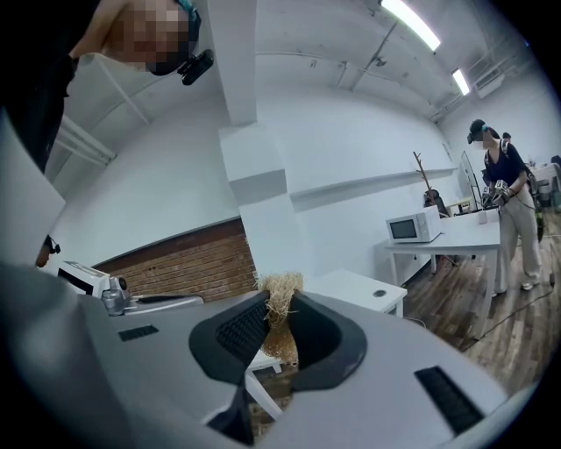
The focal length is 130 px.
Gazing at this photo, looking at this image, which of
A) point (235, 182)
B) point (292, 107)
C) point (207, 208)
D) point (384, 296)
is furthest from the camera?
point (292, 107)

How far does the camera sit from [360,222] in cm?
130.4

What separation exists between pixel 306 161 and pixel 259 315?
126.7 cm

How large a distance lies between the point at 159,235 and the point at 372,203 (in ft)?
7.222

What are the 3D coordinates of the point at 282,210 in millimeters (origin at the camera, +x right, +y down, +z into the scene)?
(4, -125, 1018)

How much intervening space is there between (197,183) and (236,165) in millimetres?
433

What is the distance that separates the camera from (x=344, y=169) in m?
1.189

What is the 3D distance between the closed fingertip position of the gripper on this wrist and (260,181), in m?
0.902

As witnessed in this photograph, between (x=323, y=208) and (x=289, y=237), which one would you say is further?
(x=323, y=208)

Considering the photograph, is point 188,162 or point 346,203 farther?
point 346,203

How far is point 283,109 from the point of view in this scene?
1211mm

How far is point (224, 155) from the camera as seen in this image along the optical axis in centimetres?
86.4

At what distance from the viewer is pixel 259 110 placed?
117.5cm

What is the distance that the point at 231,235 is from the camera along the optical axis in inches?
44.78

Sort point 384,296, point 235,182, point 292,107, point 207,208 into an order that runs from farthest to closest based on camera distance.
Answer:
point 292,107 → point 207,208 → point 235,182 → point 384,296

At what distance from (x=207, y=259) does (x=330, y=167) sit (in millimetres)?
1432

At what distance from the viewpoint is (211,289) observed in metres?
1.060

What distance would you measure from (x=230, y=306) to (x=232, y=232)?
3.752 ft

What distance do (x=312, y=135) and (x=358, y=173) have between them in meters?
0.621

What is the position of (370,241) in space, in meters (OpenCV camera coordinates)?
(0.967, 0.169, 1.294)

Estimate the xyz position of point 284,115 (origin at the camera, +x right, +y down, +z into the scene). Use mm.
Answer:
(24, -1211, 1198)

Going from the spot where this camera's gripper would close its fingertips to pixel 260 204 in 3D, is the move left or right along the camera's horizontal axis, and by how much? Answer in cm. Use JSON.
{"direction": "left", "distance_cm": 15.8}

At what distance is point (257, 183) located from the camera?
91.9cm

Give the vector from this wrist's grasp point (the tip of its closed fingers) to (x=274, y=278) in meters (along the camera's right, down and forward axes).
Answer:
(0.001, -0.009, 0.001)

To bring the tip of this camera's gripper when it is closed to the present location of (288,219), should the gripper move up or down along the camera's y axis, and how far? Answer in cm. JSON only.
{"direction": "up", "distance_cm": 10.3}

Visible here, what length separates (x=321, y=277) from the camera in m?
0.969
